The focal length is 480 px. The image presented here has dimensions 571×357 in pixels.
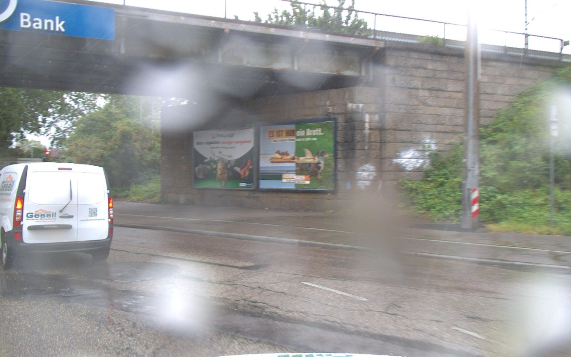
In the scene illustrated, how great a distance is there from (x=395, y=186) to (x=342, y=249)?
7497 millimetres

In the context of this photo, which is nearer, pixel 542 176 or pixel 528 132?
pixel 542 176

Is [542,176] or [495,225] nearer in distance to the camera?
[495,225]

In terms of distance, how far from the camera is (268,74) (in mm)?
21281

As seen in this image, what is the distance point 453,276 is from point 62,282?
6449 millimetres

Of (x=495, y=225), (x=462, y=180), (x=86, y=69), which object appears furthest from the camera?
(x=86, y=69)

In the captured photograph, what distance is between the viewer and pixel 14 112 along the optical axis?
40.6 metres

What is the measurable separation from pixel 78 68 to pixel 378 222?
12615 mm

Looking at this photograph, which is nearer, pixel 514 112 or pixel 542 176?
pixel 542 176

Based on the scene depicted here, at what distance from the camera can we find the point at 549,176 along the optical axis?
52.4 feet

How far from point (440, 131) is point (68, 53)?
48.2 ft

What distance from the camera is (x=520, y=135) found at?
17230mm

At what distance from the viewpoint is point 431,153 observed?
18.9m

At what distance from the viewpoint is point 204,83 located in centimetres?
2022

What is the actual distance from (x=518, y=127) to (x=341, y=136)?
6746 mm

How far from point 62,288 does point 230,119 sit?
14.5m

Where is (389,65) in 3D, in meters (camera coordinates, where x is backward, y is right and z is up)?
(-18.35, 3.80, 4.00)

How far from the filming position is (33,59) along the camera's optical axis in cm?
1804

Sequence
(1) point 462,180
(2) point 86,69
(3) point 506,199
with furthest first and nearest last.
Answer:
1. (2) point 86,69
2. (1) point 462,180
3. (3) point 506,199

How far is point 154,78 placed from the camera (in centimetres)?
1961

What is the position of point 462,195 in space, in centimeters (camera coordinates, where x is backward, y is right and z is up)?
(-1657, 596, -66)

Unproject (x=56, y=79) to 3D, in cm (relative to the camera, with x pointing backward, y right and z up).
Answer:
(-2201, -1071, 421)

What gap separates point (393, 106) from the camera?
1827cm
